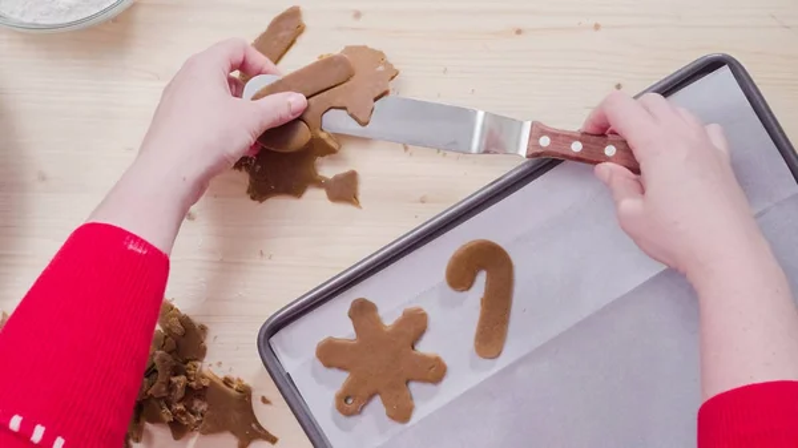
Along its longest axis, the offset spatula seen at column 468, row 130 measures 312 millimetres.
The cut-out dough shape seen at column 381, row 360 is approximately 92 millimetres in width.
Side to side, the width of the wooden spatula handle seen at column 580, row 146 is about 22 millimetres.
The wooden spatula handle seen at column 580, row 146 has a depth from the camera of 936 millimetres.
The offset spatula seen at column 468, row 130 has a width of 34 millimetres.
